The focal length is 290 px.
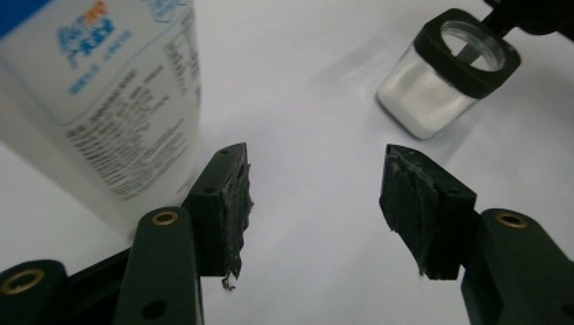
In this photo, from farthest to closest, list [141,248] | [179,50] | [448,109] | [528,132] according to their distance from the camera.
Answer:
[528,132] → [448,109] → [179,50] → [141,248]

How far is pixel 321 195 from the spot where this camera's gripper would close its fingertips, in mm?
122

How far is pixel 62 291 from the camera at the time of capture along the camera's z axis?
0.06 metres

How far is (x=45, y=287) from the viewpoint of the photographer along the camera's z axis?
0.177 feet

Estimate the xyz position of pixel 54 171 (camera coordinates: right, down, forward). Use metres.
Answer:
(-0.079, 0.003, 0.100)

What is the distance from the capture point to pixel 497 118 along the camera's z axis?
327 millimetres

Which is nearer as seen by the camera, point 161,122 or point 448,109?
point 161,122

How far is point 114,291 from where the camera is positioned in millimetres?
66

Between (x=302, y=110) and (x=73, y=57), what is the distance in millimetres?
198

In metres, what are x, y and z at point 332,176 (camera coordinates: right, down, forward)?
(0.037, 0.012, 0.241)

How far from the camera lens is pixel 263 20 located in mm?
312

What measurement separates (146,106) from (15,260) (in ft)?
0.43

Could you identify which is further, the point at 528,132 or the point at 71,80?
the point at 528,132

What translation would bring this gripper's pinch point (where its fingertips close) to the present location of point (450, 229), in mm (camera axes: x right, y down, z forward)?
(31, 15, -38)

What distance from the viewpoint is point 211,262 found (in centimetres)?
7.8

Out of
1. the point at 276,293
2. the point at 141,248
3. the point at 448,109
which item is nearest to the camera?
the point at 141,248

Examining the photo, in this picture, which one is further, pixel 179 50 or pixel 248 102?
pixel 248 102

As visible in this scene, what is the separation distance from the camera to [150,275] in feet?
0.18

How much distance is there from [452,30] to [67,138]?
28.3 cm

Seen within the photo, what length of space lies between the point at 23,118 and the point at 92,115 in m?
0.02

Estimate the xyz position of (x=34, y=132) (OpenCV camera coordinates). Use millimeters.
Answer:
(-73, -9, 85)

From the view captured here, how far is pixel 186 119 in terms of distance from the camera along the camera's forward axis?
0.15 m

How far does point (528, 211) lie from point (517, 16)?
17.3cm

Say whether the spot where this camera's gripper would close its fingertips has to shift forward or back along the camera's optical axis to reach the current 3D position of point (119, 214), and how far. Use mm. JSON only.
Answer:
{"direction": "forward", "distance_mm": 38}

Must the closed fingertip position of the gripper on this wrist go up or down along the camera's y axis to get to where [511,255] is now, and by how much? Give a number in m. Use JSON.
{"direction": "down", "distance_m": 0.017}

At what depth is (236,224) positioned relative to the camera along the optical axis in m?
0.09

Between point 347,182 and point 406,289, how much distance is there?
0.09 metres
